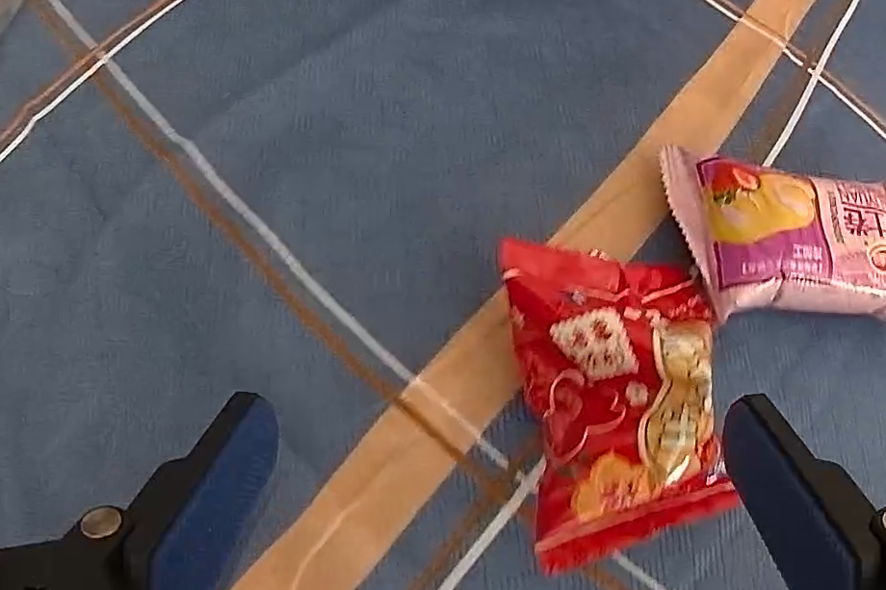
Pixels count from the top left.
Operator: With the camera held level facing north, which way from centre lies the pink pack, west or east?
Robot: east
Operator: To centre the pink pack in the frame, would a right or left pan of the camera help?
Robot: right
